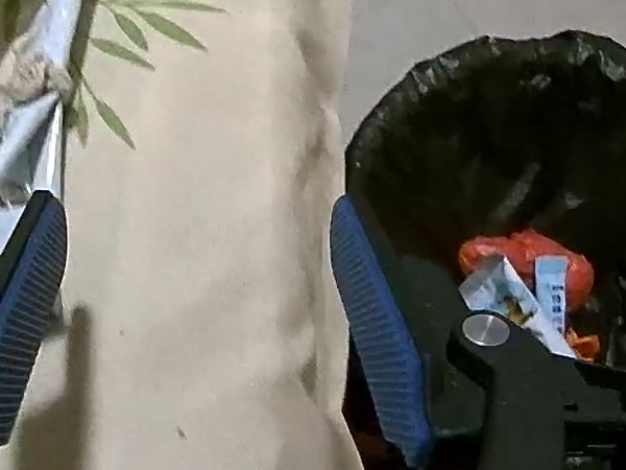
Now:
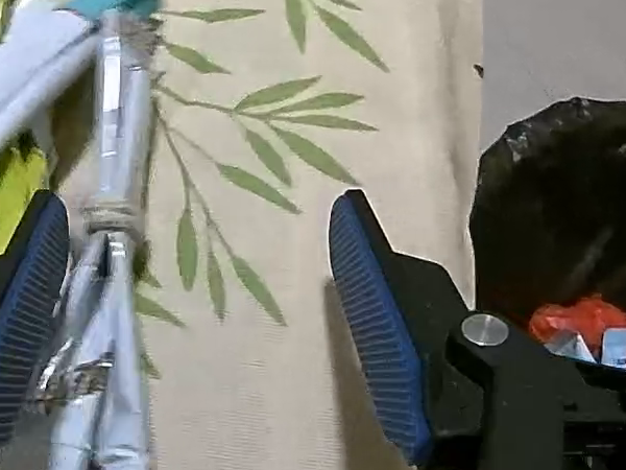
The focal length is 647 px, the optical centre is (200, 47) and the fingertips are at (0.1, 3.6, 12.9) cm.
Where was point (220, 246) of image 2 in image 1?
[90, 99]
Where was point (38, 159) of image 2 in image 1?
out of view
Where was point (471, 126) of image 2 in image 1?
[335, 27]
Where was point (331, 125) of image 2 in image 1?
[185, 8]
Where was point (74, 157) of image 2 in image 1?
[7, 43]
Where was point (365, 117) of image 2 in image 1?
[216, 2]
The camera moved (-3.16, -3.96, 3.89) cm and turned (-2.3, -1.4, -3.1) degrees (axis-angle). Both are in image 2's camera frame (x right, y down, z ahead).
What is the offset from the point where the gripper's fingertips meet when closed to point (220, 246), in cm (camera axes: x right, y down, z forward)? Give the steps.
Same point in image 1: (90, 99)
Lens distortion: small
With the camera's turn undone = (90, 99) rotated by (2.3, 1.4, 3.1) degrees = (104, 67)
Parallax in y = 67 - 246 = -179 px
Pixels from centre = 67 - 47 = 20 px
Depth = (focal length · move down - pixels from centre · move ahead) / parallax = (647 · (-3.96) - 20 · 3.89) / (-179) = (-2562.12 - 77.8) / (-179) = -2639.92 / (-179) = 14.7 cm
Right of the camera ≈ 0.5 cm
Down from the camera ≈ 4.7 cm
Offset = (right, down, depth) - fingertips = (0.5, 4.7, 14.7) - (0.1, 3.6, 12.9) = (0.4, 1.1, 1.8) cm
Between the fingers? maybe
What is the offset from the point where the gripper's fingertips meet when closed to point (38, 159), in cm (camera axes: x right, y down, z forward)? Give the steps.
Same point in image 1: out of view, so can't triangulate
Estimated depth ≈ 13.7 cm
Right of the camera ≈ -3.6 cm
Down from the camera ≈ 2.4 cm
Offset = (right, down, depth) - fingertips = (-3.6, 2.4, 13.7) - (0.1, 3.6, 12.9) = (-3.7, -1.2, 0.8) cm
Between the fingers? maybe
